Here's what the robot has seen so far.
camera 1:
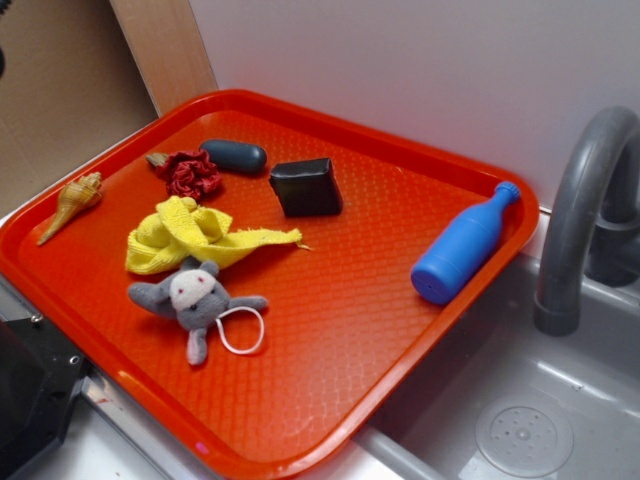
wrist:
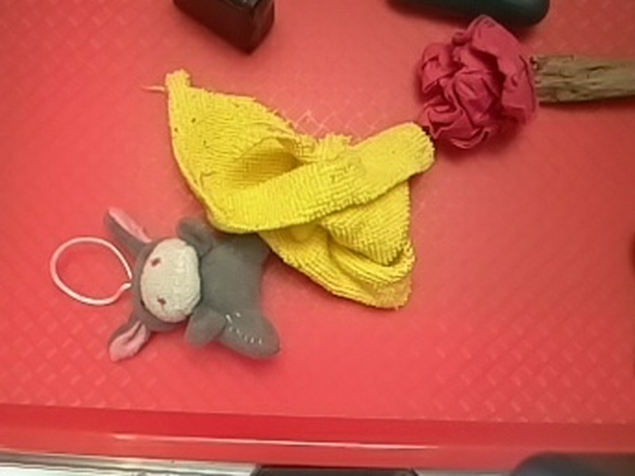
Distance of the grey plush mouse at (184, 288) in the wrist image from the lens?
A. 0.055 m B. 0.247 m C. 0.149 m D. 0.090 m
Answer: B
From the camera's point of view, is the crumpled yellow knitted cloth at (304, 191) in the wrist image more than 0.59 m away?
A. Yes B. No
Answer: B
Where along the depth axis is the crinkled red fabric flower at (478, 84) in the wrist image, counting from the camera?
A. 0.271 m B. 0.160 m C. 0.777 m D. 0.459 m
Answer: A
